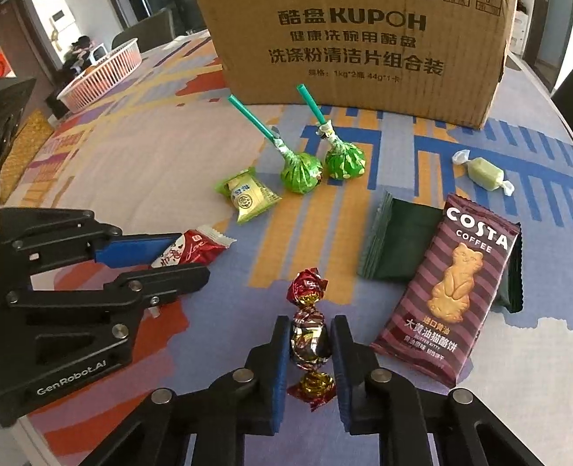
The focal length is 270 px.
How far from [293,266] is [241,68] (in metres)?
0.180

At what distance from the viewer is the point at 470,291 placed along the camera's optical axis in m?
0.101

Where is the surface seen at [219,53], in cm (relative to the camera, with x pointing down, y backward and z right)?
(-15.8, -19.6, -6.2)

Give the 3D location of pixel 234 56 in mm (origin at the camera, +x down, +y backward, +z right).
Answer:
(-152, -197, -48)

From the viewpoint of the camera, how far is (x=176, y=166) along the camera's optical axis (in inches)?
8.70

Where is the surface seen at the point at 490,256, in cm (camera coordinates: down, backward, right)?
(1.0, -10.3, 9.7)

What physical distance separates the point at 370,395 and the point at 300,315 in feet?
0.169

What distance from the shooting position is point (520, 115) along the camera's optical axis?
181mm

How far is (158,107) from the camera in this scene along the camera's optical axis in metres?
0.307

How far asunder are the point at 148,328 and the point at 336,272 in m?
0.118

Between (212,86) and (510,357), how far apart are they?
1.262ft

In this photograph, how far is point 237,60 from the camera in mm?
199

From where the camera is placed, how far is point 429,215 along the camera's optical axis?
0.440 ft

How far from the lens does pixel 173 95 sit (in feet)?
1.041

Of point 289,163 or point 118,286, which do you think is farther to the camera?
point 289,163

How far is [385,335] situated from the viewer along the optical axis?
10.7 cm

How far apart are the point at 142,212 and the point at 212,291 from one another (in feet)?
0.340

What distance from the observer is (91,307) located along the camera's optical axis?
0.281 ft

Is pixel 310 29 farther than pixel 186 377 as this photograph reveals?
Yes

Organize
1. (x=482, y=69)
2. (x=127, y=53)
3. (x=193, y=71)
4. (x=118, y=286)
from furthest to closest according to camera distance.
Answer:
(x=127, y=53)
(x=193, y=71)
(x=482, y=69)
(x=118, y=286)

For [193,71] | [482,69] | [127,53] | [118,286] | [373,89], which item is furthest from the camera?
[127,53]

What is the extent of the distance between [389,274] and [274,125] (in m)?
0.159

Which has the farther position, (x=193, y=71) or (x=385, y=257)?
(x=193, y=71)
